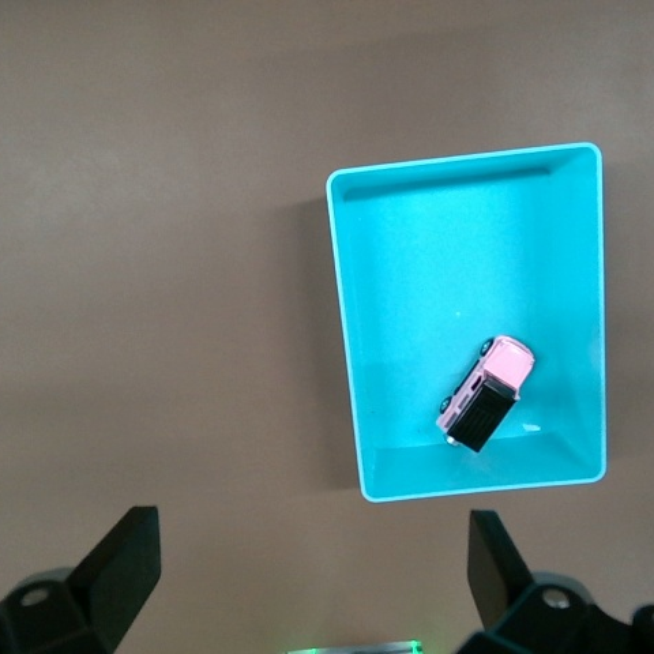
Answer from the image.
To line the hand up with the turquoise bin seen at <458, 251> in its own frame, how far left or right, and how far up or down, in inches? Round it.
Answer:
Right: 5 in; up: 4 in
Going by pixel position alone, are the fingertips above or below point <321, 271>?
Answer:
Below
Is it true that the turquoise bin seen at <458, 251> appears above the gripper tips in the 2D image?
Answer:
Yes
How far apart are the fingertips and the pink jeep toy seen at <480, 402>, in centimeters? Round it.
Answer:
40 cm
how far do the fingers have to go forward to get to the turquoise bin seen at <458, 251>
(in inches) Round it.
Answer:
16 in
